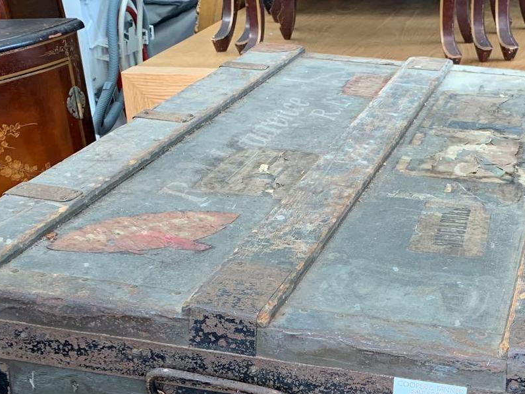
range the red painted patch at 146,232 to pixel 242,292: 17 centimeters
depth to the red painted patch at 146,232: 124 centimeters
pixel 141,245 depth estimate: 121 centimeters
